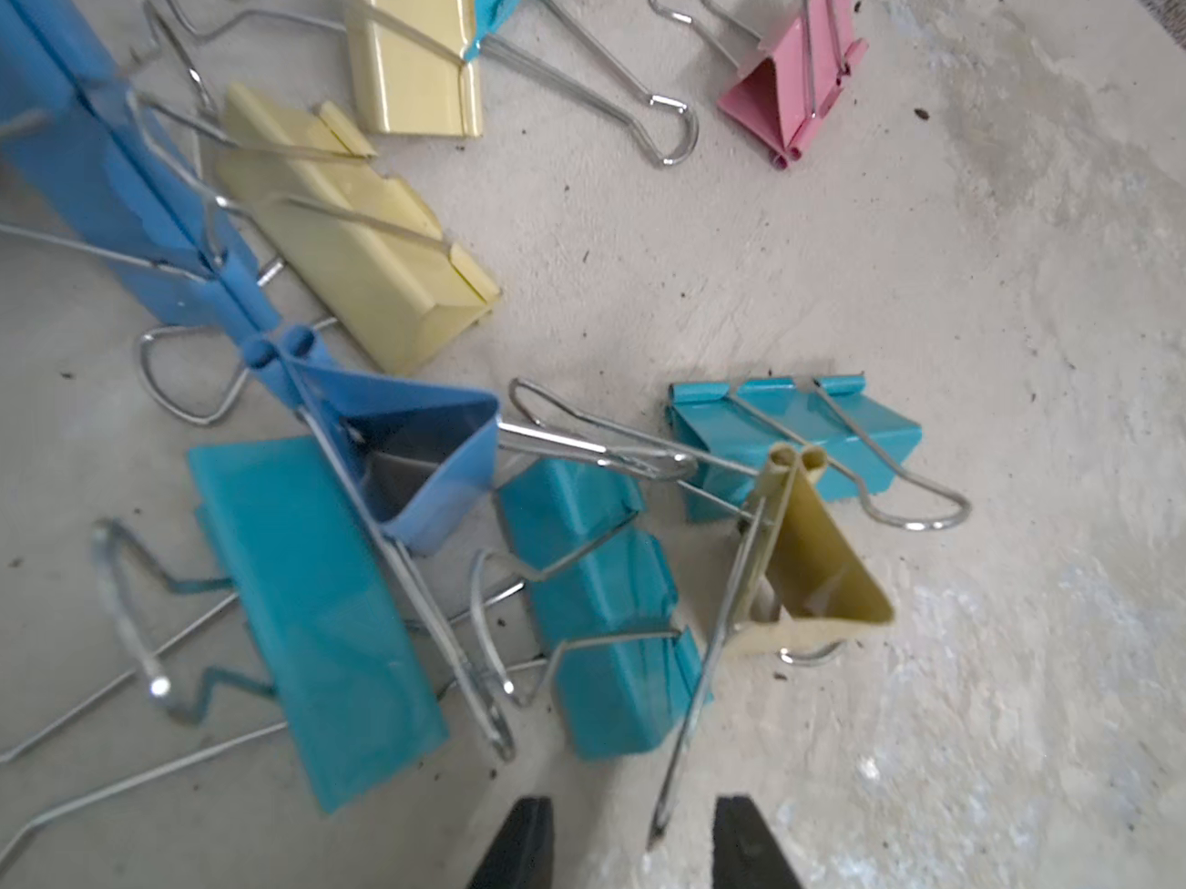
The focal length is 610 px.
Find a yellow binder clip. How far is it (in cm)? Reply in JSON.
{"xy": [360, 236], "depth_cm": 10.3}
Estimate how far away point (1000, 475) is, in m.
0.162
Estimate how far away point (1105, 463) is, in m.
0.176
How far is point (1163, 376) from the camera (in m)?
0.194
